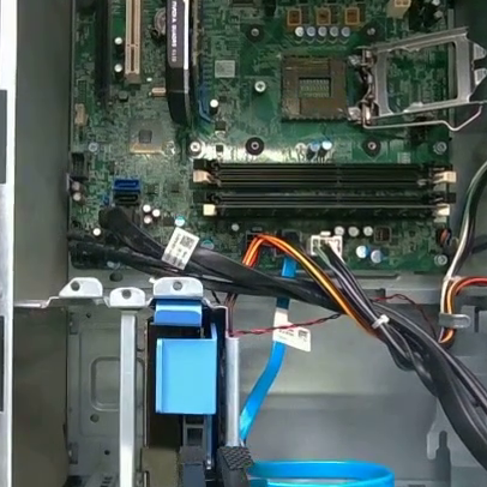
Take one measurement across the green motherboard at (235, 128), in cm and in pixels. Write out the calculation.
Actual size ≈ 24.2 cm
Opposite edges: (74, 125), (448, 133)
Size in pixels = sqrt((448 - 74)^2 + (133 - 125)^2) = 374 px
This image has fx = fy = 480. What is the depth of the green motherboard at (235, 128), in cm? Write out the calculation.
Depth = focal length * actual size / size in pixels = 480 * 24.2 / 374 = 31.1 cm
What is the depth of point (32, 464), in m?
0.244
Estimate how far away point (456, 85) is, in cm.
28.5
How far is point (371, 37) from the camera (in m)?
0.306
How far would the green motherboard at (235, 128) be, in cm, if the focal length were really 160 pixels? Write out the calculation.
Depth = focal length * actual size / size in pixels = 160 * 24.2 / 374 = 10.4 cm
